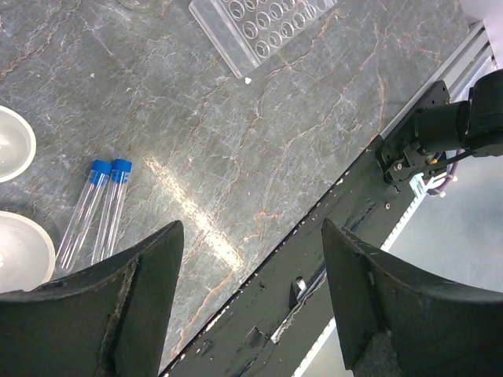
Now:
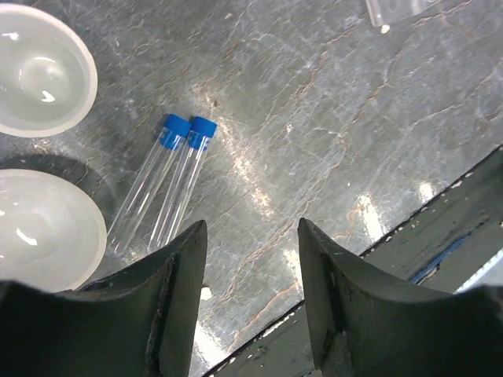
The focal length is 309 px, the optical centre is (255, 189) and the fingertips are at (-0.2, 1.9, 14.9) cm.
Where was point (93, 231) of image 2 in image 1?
[43, 252]
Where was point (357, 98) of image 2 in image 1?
[239, 130]
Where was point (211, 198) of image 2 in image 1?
[138, 219]
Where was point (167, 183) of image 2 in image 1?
[100, 212]
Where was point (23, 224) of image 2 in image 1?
out of view
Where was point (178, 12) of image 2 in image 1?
[91, 91]
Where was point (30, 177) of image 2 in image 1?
out of view
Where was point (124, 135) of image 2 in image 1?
[61, 181]
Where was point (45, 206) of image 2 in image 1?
[3, 240]
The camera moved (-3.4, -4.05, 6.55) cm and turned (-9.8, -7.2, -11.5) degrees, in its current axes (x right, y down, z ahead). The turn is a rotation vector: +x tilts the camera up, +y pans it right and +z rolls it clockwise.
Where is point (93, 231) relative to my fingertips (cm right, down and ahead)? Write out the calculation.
In image 1: (43, 252)
Lens distortion: small
Corrected for the turn = (43, 252) rotated by (9.8, 7.2, 11.5) degrees = (95, 160)
Disparity in y = 160 - 231 = -71 px
Pixels from centre = 160 - 189 = -29 px
Depth = (focal length * move down - pixels from centre * move ahead) / disparity = (309 * (-4.05) - (-29) * 6.55) / (-71) = (-1251.45 - (-189.95)) / (-71) = -1061.5 / (-71) = 15.0 cm
Right of the camera = (x - centre x) * depth / focal length = (93 - 255) * 15.0 / 309 = -7.9 cm
Down from the camera = (y - centre y) * depth / focal length = (231 - 189) * 15.0 / 309 = 2.0 cm
From the fingertips = (right, down, depth) - fingertips = (-7.9, 2.0, 15.0) - (-0.2, 1.9, 14.9) = (-7.7, 0.1, 0.1) cm
If I closed now, would that point be between the fingertips? no
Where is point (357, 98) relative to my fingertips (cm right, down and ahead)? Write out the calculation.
In image 1: (239, 130)
Lens distortion: small
Corrected for the turn = (239, 130) rotated by (9.8, 7.2, 11.5) degrees = (296, 75)
Disparity in x = 296 - 357 = -61 px
Pixels from centre = 296 - 255 = 41 px
Depth = (focal length * move right - pixels from centre * move ahead) / disparity = (309 * (-3.4) - 41 * 6.55) / (-61) = (-1050.6 - 268.55) / (-61) = -1319.15 / (-61) = 21.6 cm
Right of the camera = (x - centre x) * depth / focal length = (357 - 255) * 21.6 / 309 = 7.1 cm
Down from the camera = (y - centre y) * depth / focal length = (98 - 189) * 21.6 / 309 = -6.4 cm
From the fingertips = (right, down, depth) - fingertips = (7.1, -6.4, 21.6) - (-0.2, 1.9, 14.9) = (7.3, -8.3, 6.7) cm
If I closed now, would that point be between the fingertips? no
